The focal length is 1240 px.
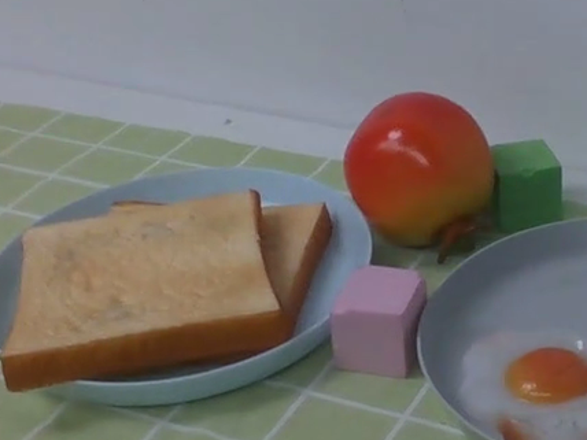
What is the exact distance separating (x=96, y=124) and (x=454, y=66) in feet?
0.794

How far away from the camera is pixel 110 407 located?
56.2 cm

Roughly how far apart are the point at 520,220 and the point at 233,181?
0.161 m

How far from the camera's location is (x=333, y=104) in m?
0.763

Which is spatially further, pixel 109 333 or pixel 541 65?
pixel 541 65

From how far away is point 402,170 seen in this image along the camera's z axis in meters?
0.595

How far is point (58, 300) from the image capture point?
0.575 metres

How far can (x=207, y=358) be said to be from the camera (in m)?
0.561

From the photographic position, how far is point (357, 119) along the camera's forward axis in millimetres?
759

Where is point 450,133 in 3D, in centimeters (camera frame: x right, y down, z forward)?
(7.6, -4.2, 59.9)

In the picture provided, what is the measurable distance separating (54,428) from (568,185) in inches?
11.80

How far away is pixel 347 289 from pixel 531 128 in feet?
0.645

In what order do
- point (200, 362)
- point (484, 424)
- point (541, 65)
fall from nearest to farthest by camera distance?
point (484, 424), point (200, 362), point (541, 65)

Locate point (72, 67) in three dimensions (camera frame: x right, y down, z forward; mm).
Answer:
(-147, -103, 869)

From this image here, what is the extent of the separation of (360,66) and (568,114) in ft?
0.434

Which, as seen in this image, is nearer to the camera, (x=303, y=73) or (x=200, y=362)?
(x=200, y=362)

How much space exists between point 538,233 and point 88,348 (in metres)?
0.218

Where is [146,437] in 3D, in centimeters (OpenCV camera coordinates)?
(-6.1, 9.2, 54.1)

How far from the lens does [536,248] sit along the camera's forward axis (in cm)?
60.1

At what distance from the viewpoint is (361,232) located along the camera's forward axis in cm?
62.7

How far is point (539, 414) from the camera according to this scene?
0.507 metres

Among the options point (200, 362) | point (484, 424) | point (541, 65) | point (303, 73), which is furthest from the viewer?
point (303, 73)

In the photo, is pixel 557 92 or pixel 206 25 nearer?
pixel 557 92
